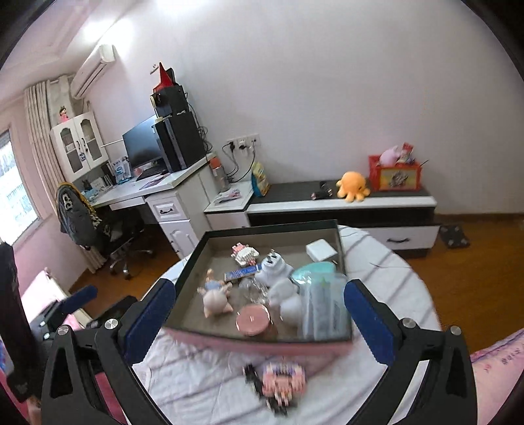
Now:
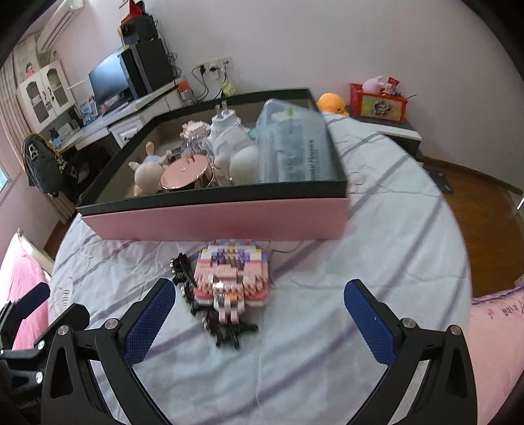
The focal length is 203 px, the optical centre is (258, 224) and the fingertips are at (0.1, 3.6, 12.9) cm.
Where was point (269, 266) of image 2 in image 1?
[305, 372]
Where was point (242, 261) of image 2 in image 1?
[290, 373]
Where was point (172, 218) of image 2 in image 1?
[242, 345]
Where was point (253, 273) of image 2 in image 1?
[297, 380]
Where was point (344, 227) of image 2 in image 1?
[350, 352]
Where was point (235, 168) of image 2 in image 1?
[284, 313]
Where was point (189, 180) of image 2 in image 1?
[258, 330]
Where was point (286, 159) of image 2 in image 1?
[319, 315]
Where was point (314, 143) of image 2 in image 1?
[337, 303]
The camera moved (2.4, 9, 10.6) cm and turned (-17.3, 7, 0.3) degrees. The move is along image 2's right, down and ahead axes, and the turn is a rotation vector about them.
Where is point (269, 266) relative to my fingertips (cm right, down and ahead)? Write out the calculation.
Same point in image 1: (305, 372)
Lens distortion: too large to triangulate
Depth by eye ≈ 15.2 cm
Right of the camera = (x − centre x) × depth ÷ focal length = (269 − 258) × 15.2 ÷ 203 = 0.8 cm
Down from the camera = (y − centre y) × depth ÷ focal length = (266 − 224) × 15.2 ÷ 203 = 3.1 cm
From the fingertips = (right, down, depth) − fingertips = (0.8, 3.1, 15.2) − (0.1, 3.6, 12.9) = (0.7, -0.5, 2.3) cm
Between the fingers? no
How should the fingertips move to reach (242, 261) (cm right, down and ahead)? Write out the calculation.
Same point in image 1: (290, 373)
Lens distortion: too large to triangulate
Depth by eye ≈ 13.5 cm
Right of the camera = (x − centre x) × depth ÷ focal length = (242 − 258) × 13.5 ÷ 203 = -1.1 cm
Down from the camera = (y − centre y) × depth ÷ focal length = (261 − 224) × 13.5 ÷ 203 = 2.5 cm
From the fingertips = (right, down, depth) − fingertips = (-1.1, 2.5, 13.5) − (0.1, 3.6, 12.9) = (-1.2, -1.1, 0.6) cm
Between the fingers? maybe
